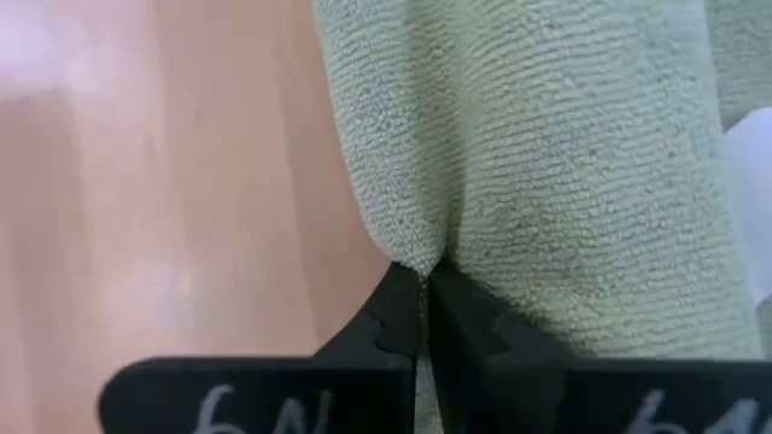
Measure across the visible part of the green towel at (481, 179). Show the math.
Actual size ≈ 9.3 cm
Opposite edges: (351, 179), (721, 179)
Size in the image = 721 - 351 = 370 px
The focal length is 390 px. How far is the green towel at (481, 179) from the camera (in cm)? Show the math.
Distance = focal length · actual size / size in the image = 390 · 9.3 / 370 = 9.8 cm
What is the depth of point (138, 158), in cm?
15.0
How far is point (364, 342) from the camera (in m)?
0.06
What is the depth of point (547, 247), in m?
0.10
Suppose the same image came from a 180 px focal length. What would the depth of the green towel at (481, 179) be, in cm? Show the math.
Distance = focal length · actual size / size in the image = 180 · 9.3 / 370 = 4.5 cm
